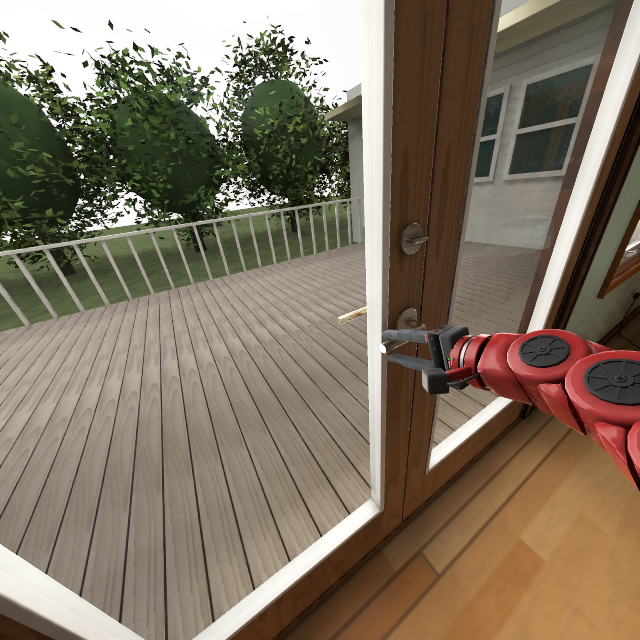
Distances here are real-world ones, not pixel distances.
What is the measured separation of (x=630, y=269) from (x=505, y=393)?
1.96 metres

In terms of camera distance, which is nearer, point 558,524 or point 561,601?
point 561,601

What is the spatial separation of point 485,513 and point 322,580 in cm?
68.8

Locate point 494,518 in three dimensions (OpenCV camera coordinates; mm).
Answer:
(688, 782, 991)

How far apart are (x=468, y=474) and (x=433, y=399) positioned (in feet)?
2.27

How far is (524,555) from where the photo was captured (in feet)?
2.91

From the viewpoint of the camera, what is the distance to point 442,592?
32.73 inches

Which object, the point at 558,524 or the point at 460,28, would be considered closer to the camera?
the point at 460,28

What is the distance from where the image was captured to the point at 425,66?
360mm

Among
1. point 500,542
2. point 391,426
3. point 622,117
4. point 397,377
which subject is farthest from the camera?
point 500,542

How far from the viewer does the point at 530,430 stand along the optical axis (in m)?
1.30

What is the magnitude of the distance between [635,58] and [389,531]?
1.62m

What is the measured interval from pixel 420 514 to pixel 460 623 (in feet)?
0.96

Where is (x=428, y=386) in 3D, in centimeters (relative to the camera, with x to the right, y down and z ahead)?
(12.4, 7.6, 28.8)

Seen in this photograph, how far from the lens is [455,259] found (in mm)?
563

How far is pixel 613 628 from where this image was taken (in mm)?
732

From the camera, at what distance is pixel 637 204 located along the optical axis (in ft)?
3.57

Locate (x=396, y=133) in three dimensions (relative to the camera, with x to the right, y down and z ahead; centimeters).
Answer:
(11.4, -27.8, 37.5)

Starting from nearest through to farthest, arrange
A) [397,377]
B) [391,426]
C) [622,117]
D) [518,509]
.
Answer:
[397,377] → [391,426] → [622,117] → [518,509]

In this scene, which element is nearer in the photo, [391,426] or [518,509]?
[391,426]

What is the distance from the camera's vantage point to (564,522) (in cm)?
95.6

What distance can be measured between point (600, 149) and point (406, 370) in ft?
2.95

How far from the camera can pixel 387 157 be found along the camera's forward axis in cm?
37.7
